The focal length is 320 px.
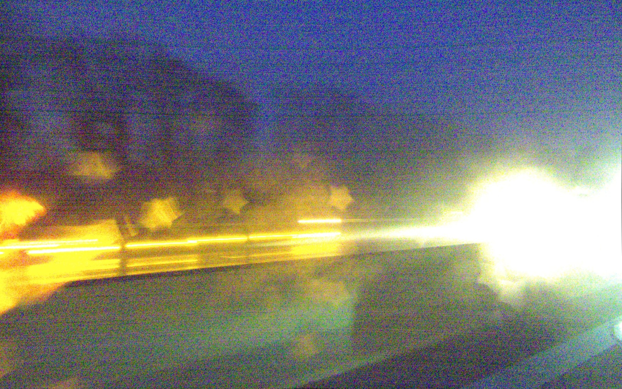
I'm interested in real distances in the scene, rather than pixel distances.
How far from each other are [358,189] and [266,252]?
31.1 meters

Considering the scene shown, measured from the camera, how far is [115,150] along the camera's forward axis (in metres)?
43.0

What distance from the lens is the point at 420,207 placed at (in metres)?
48.2

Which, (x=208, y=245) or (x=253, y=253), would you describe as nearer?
(x=208, y=245)

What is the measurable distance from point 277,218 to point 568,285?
1249 centimetres

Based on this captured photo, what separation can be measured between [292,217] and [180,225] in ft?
17.8

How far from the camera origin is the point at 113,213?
1240cm

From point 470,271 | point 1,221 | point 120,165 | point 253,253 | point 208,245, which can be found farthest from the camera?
point 120,165

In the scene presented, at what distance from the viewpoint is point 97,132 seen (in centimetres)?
4302

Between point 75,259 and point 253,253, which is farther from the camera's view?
point 253,253

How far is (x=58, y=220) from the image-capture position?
11.6 meters

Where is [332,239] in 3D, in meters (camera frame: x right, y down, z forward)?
(1.07, 2.28, 17.65)

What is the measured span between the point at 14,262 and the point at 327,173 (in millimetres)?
33677

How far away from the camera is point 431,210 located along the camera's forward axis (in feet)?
160

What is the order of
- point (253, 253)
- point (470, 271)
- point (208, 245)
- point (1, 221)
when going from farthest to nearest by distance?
point (253, 253), point (208, 245), point (1, 221), point (470, 271)

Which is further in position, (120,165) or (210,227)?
(120,165)

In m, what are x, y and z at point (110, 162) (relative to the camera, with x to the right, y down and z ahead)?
(-20.74, -3.36, 32.61)

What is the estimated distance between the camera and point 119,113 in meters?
42.6

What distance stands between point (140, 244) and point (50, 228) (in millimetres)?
2931

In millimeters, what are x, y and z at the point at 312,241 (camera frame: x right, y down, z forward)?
(-51, 2271, 17144)

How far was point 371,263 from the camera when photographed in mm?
3328

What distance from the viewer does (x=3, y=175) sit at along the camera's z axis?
35.7ft

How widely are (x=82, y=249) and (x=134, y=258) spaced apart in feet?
5.79
